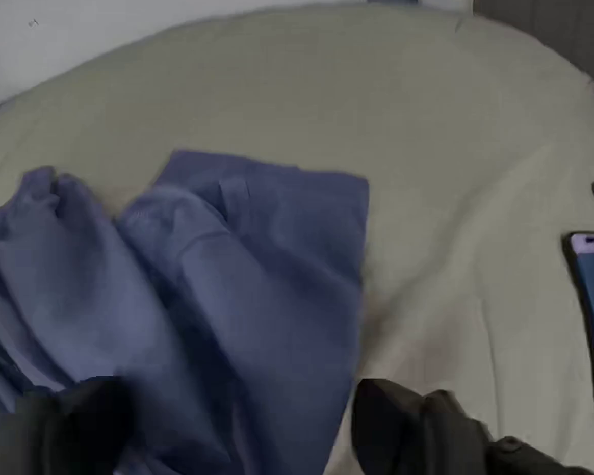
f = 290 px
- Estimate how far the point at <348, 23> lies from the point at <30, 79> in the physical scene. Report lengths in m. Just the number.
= 1.256
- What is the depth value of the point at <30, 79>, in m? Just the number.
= 0.738
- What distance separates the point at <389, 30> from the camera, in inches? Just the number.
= 18.0
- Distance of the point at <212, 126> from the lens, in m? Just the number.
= 0.278
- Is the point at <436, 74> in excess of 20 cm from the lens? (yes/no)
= yes
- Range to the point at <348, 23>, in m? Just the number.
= 0.501
